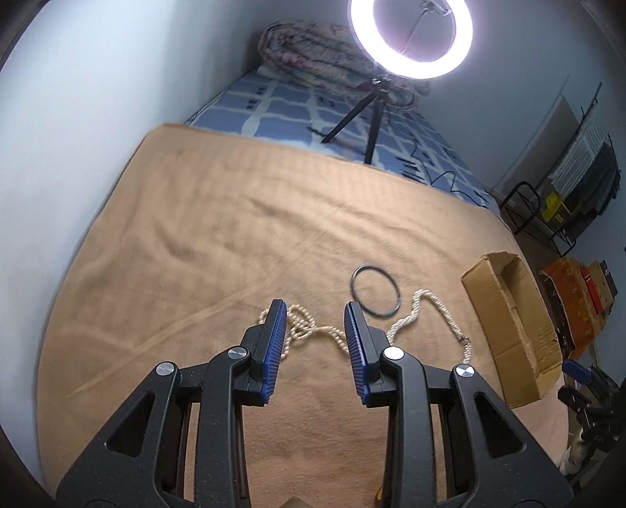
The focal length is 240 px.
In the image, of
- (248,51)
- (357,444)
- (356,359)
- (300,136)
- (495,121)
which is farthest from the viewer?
(495,121)

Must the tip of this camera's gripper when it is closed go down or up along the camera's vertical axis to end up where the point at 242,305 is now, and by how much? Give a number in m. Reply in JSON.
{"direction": "down", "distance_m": 0.022}

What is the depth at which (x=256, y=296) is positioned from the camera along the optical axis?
235 millimetres

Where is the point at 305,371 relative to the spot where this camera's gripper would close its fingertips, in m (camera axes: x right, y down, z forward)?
(-0.007, 0.080, 0.073)

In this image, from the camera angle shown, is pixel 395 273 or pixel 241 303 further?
pixel 395 273

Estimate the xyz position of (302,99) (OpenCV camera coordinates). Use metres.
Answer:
(-0.038, -0.487, 0.691)

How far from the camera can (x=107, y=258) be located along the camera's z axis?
0.19 m

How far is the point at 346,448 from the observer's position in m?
0.16

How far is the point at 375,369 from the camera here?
0.07 meters

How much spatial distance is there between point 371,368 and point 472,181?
3.147 feet

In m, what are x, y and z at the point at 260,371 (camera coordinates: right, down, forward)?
(-0.019, 0.044, 0.076)

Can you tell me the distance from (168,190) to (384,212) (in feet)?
1.09

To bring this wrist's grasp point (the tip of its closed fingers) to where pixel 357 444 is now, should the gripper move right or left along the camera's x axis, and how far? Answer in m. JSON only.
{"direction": "right", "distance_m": 0.041}

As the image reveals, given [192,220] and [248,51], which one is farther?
[248,51]

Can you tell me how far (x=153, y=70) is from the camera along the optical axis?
23.8 centimetres

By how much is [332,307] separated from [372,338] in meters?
0.17

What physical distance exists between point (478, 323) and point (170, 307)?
0.41m

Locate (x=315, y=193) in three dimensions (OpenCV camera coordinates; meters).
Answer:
(0.003, -0.083, 0.363)

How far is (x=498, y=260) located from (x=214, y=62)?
804 millimetres

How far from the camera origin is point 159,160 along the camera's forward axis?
0.975 feet

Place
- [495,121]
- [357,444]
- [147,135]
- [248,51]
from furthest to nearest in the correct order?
[495,121], [248,51], [147,135], [357,444]

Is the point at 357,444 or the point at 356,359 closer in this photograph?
the point at 356,359

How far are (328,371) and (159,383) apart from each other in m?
0.18

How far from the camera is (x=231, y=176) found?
330mm

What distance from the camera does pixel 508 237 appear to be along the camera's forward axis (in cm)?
54.6

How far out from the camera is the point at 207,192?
297 mm

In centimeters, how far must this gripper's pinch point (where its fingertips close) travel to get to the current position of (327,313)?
12.4
